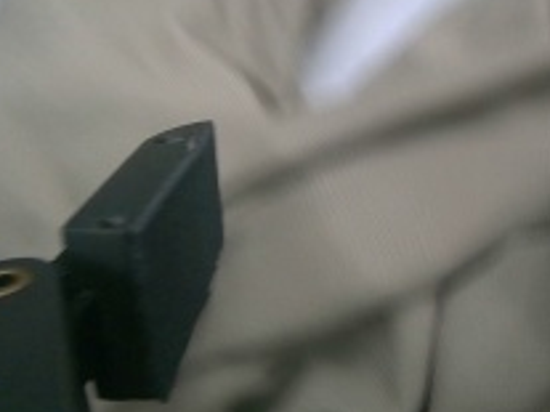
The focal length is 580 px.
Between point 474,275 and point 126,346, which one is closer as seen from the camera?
point 126,346

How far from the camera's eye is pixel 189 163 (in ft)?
0.289

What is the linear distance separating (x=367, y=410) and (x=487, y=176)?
0.188 feet

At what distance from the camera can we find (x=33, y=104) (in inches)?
6.29

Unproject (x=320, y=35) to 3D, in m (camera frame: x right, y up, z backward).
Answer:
(0.013, 0.049, -0.164)

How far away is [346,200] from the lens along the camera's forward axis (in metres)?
0.125

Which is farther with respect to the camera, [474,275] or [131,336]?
[474,275]

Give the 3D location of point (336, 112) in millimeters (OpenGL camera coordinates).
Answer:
(15, 22, -137)

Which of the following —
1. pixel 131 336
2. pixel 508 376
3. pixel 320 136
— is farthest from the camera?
pixel 320 136

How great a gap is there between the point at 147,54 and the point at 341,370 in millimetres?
103

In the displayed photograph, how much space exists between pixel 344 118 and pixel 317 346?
54 mm

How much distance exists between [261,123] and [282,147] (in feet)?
0.033

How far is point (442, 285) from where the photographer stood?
4.58 inches

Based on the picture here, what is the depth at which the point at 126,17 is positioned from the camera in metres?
0.172

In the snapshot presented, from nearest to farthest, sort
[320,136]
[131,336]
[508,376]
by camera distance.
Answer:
[131,336], [508,376], [320,136]

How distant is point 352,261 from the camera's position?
11.4cm

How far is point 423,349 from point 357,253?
0.022 meters

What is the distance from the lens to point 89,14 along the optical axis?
17.5 cm

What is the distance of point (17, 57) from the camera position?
17.2 cm

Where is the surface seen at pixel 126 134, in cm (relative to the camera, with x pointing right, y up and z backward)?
(-3.6, 1.8, -14.8)

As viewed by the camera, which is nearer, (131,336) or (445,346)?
(131,336)

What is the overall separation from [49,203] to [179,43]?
2.17 inches

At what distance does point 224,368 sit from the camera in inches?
4.41
